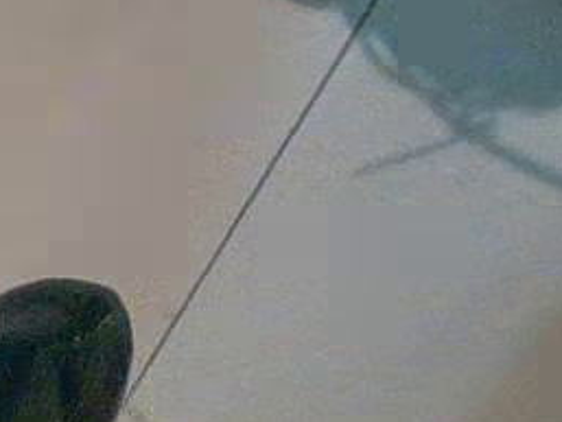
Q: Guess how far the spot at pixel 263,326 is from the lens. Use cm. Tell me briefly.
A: Maybe 67.9 cm.
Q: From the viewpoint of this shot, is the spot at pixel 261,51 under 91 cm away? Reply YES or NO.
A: YES
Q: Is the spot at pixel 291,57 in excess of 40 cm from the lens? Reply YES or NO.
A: YES
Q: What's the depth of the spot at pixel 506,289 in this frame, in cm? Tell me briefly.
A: Its depth is about 60.8 cm.
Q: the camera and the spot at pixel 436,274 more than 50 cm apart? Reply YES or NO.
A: YES
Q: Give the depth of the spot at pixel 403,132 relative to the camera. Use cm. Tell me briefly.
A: Depth: 61.1 cm.
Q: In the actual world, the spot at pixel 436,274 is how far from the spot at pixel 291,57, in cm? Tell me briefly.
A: About 18.5 cm apart.
